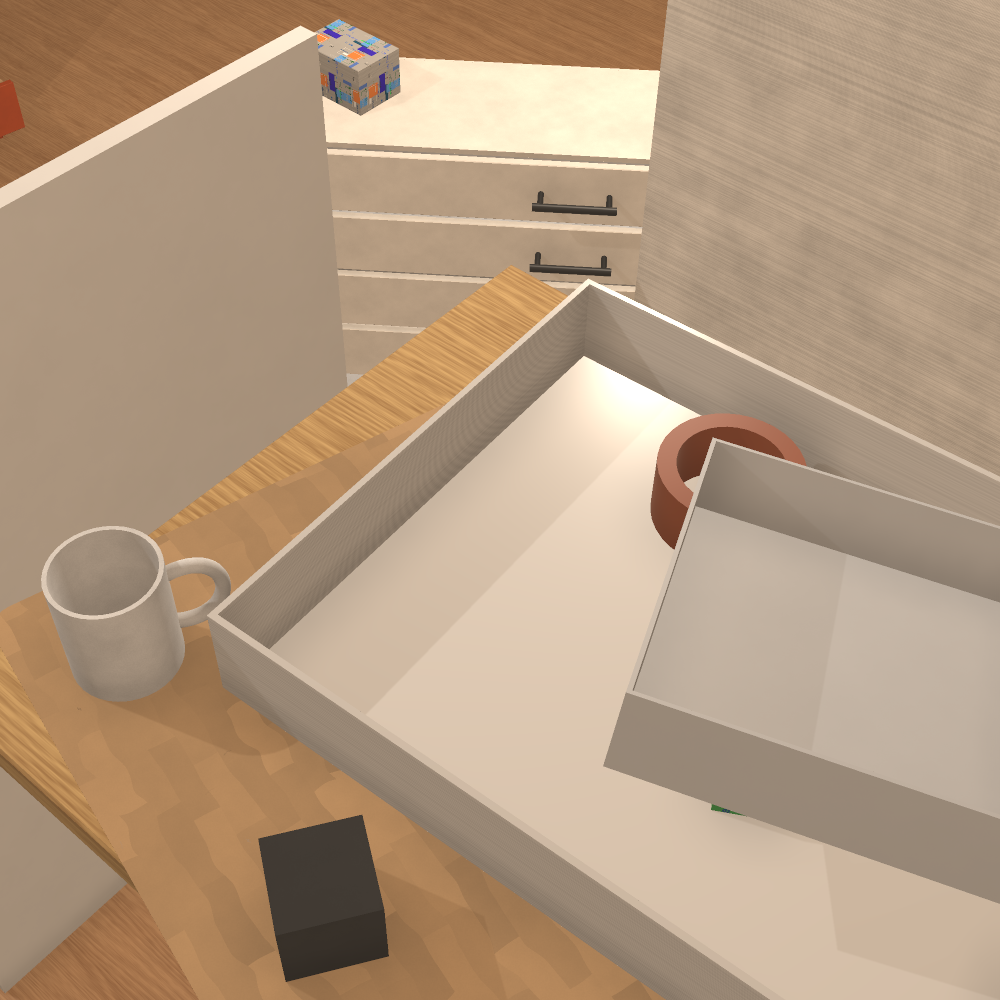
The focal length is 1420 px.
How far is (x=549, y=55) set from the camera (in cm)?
290.6

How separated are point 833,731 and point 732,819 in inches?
3.58

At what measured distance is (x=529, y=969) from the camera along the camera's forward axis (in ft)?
2.559

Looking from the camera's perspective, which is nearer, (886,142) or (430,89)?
(886,142)

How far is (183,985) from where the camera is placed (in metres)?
1.588

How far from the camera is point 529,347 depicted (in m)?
1.024

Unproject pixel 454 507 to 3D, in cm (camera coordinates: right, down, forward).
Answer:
(-3.2, 0.5, 100.2)

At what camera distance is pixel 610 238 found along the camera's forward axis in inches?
74.28

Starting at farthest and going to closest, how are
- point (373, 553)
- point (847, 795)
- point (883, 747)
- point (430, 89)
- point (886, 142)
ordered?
point (430, 89)
point (886, 142)
point (373, 553)
point (883, 747)
point (847, 795)

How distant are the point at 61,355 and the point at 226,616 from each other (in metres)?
0.405

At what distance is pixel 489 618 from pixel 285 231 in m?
0.523

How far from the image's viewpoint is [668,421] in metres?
1.064

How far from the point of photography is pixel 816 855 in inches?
32.51

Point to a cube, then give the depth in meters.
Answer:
[324,897], 0.745 meters

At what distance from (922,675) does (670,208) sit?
2.067 ft

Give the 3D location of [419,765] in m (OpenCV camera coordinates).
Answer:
(-0.045, 0.147, 0.785)

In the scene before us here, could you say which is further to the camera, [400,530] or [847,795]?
[400,530]

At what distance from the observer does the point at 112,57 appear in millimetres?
2873
